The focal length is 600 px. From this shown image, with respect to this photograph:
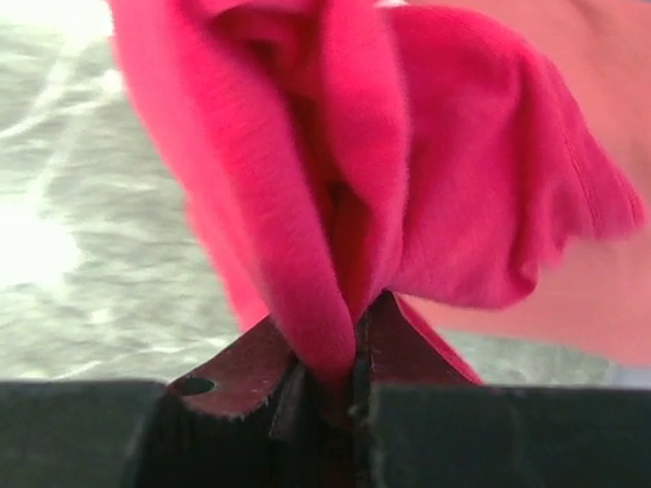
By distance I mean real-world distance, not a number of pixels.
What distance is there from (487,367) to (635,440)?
0.398m

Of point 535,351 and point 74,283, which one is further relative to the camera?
point 535,351

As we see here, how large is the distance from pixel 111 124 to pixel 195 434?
32.6cm

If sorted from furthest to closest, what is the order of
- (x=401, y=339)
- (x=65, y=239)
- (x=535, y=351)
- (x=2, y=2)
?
(x=535, y=351) > (x=65, y=239) > (x=2, y=2) > (x=401, y=339)

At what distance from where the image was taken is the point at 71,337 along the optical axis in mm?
370

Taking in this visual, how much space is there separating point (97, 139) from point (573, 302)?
293 millimetres

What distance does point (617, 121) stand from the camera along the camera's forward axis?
0.330 meters

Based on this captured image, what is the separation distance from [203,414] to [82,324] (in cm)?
35.5

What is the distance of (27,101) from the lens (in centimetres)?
33.0

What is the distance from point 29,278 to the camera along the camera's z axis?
14.06 inches

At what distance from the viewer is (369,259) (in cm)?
13.3

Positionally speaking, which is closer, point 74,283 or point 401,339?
point 401,339

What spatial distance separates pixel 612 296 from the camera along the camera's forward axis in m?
0.355

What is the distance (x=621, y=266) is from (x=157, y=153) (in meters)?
0.284

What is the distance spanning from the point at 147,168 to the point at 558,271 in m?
0.245

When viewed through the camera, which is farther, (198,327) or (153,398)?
(198,327)

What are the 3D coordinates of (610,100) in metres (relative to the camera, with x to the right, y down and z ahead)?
(0.165, -0.083, 0.326)

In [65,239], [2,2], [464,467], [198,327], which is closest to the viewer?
[464,467]

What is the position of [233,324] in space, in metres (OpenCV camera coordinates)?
(-0.057, 0.049, 0.379)

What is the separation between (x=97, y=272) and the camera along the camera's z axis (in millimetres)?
361

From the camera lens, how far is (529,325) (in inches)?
13.94

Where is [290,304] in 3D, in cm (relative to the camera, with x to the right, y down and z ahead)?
(-0.6, 1.1, 10.9)

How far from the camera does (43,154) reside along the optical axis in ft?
1.111
